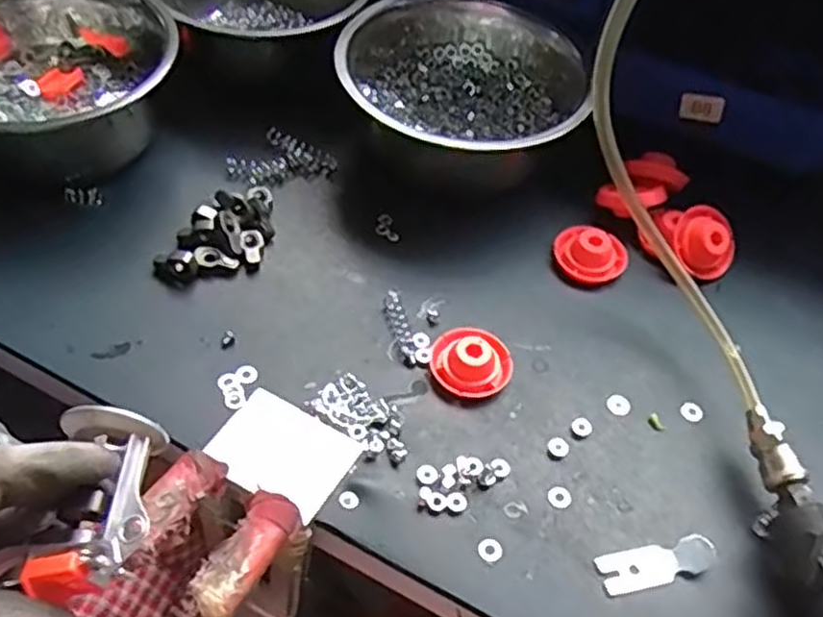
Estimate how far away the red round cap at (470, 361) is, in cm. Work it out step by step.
Edge pixels: (428, 367), (513, 367)
True size ~ 5.3 cm
Size in the image = 513 - 428 = 85 px
Focal length ~ 740 px
Depth = focal length * true size / size in the image = 740 * 5.3 / 85 = 46.1 cm
